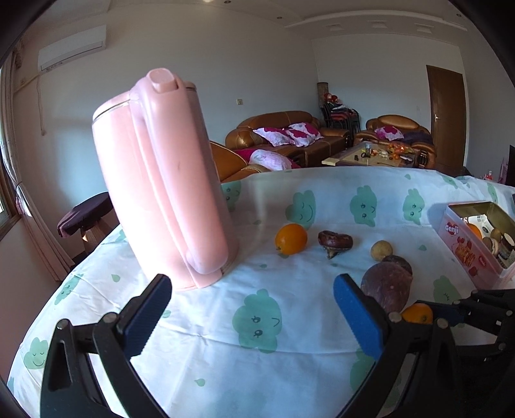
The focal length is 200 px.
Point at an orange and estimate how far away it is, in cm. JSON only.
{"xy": [292, 237], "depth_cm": 22.5}
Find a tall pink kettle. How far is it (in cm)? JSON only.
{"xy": [149, 132], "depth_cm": 9.6}
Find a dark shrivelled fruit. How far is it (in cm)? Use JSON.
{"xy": [387, 282], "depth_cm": 12.1}
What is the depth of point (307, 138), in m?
2.505
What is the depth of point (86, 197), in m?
1.482
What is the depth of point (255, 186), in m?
0.305
